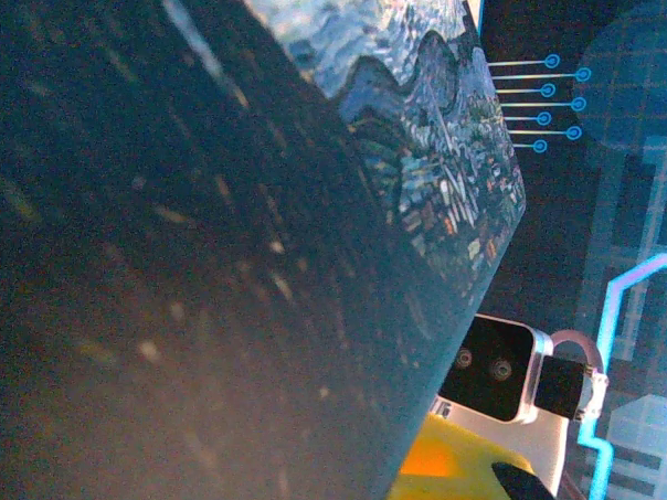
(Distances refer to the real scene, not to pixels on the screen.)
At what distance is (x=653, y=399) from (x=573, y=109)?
1.327 ft

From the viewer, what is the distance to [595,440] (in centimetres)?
61.9

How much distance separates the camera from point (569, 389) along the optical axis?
0.171 m

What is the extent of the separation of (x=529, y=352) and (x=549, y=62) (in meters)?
0.540

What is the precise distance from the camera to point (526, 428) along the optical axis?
176 millimetres

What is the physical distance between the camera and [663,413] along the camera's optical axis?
576 mm

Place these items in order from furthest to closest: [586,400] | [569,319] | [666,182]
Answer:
[569,319] → [666,182] → [586,400]

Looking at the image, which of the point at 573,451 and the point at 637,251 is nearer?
the point at 637,251

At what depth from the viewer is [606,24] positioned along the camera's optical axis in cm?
54.3

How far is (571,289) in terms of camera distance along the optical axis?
0.606m

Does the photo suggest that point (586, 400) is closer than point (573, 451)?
Yes

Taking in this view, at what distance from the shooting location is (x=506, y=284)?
0.645m

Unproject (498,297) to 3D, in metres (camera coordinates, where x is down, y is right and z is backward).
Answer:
(0.072, 0.251, -0.653)

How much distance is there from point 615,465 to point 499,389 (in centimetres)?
60.3

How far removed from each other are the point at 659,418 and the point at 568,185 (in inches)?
13.33

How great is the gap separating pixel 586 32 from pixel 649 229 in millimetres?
265

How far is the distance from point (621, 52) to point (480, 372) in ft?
1.811

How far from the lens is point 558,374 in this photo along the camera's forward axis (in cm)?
17.4

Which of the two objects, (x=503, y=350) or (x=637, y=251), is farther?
(x=637, y=251)

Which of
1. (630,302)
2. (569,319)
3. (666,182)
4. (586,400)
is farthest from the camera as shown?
(569,319)

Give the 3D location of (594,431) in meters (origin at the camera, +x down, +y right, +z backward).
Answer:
(0.263, 0.379, -0.618)

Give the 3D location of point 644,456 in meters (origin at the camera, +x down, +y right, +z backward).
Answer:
(0.288, 0.433, -0.595)

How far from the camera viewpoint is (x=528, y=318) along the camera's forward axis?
2.091 ft
